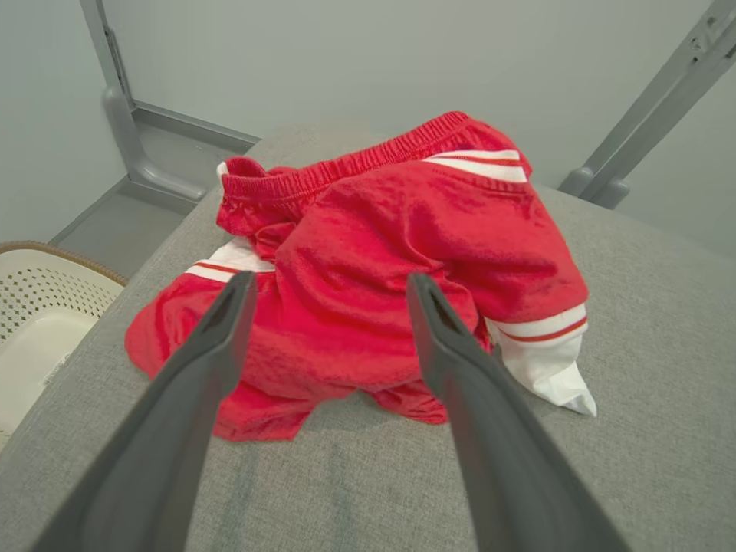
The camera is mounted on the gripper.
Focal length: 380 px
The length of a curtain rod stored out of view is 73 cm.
Operator: Report the depth value at the perforated cream basket seen at x=6, y=306. Answer in meters. Round it.
Robot: Close to 0.50 m.
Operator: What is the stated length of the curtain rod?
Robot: The stated length of the curtain rod is 73 cm.
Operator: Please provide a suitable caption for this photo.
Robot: A red garment with white striped trim lies crumpled on a grey surface in front of a gripper.
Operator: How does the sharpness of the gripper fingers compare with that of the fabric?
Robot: The gripper fingers in the foreground appear blurred, whereas the fabric is in noticeably sharper focus.
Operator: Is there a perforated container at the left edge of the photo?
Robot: Yes, a perforated cream container is partly visible at the left edge.
